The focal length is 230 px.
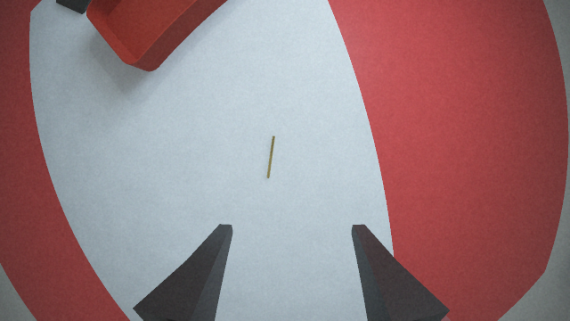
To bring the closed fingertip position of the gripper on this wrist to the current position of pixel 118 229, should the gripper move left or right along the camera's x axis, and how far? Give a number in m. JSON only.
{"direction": "left", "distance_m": 0.374}

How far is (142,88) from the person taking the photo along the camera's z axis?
370 mm

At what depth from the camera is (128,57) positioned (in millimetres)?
323

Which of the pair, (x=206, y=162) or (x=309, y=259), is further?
(x=309, y=259)

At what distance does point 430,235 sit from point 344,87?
1746 mm

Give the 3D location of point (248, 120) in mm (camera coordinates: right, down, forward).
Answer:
(-63, -69, 398)

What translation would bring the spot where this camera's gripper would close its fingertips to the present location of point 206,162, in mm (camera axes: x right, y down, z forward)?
(-146, -32, 286)

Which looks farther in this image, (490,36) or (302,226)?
(490,36)

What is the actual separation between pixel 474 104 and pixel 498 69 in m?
0.559

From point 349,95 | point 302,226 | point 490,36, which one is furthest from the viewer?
point 490,36

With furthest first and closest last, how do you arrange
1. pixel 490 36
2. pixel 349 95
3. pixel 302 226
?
pixel 490 36
pixel 302 226
pixel 349 95

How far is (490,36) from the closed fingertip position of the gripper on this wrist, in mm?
2493

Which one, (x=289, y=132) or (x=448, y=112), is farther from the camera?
(x=448, y=112)

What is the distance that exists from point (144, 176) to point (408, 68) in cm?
156.9

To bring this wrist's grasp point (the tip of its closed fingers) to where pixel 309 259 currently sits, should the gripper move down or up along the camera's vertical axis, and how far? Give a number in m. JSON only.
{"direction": "down", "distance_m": 0.169}

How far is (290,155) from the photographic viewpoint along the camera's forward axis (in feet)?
1.359

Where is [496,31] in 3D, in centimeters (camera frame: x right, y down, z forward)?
(199.5, -121.4, 130.5)

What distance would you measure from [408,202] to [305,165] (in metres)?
1.391

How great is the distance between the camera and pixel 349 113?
40.9 centimetres

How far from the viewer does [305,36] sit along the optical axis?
378mm

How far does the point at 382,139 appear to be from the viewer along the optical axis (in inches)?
54.69

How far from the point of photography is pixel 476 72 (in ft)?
4.462

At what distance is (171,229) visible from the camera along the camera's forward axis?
422mm

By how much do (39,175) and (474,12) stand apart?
4049 millimetres

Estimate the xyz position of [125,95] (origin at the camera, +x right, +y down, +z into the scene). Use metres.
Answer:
(-0.311, -0.126, 0.368)

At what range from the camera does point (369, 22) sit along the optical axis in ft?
4.100

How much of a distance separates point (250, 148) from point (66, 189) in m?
0.478
